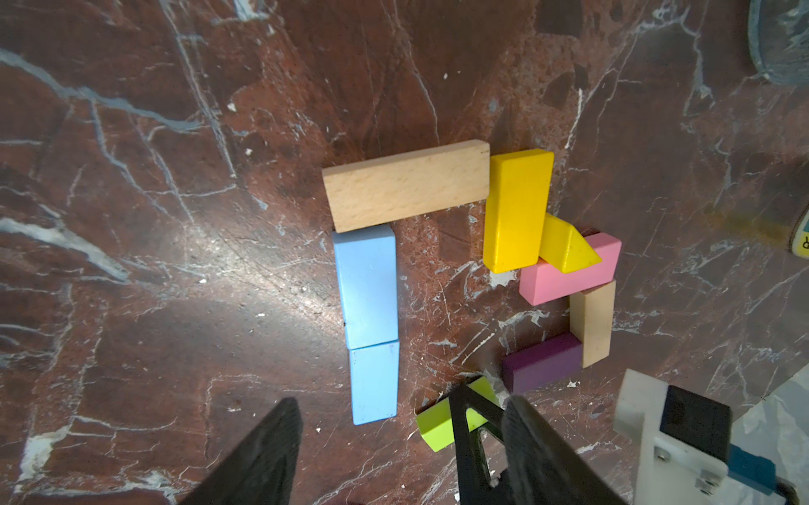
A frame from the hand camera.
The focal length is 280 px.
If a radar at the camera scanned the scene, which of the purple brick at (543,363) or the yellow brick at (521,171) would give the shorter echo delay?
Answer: the yellow brick
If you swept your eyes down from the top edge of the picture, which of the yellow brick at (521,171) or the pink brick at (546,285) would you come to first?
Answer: the yellow brick
